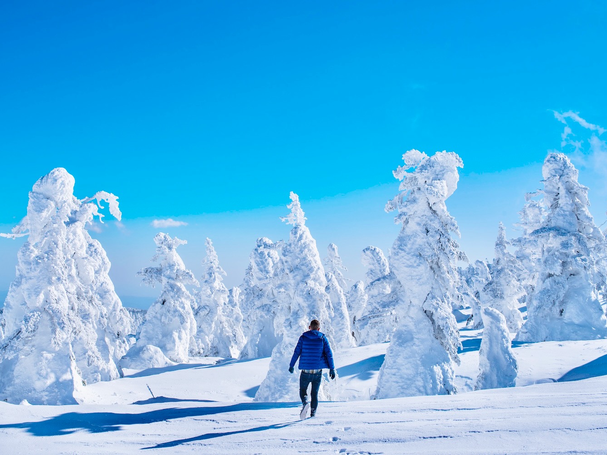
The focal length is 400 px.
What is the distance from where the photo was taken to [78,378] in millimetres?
16758

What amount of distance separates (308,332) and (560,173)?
2170cm

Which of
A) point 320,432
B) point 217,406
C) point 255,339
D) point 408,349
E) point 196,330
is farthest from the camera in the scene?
point 196,330

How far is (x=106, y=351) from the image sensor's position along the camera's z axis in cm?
2546

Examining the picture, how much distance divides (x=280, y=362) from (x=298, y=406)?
289 inches

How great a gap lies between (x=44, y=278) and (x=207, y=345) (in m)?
29.7

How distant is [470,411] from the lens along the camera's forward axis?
6951 mm

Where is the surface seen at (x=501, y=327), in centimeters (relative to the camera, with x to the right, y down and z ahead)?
(721, 364, 1436)

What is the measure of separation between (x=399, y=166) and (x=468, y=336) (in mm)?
23286

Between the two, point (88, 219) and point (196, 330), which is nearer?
point (88, 219)

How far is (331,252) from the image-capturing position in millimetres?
43476

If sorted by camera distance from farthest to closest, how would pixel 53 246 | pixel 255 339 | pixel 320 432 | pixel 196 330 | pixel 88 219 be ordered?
pixel 196 330 > pixel 255 339 > pixel 88 219 > pixel 53 246 > pixel 320 432

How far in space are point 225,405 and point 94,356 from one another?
12.8m

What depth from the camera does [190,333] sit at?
33.2m

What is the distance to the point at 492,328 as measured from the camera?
1448 cm

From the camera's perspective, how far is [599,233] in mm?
22004

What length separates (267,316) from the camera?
1218 inches

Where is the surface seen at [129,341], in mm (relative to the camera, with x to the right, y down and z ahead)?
(-25849, 16884, 59700)

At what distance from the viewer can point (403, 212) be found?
45.9ft

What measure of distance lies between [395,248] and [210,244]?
96.0 feet

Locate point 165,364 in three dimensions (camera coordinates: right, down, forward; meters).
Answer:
(-9.93, 9.91, 29.05)

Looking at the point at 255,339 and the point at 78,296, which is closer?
the point at 78,296

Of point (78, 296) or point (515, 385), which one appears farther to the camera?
point (78, 296)
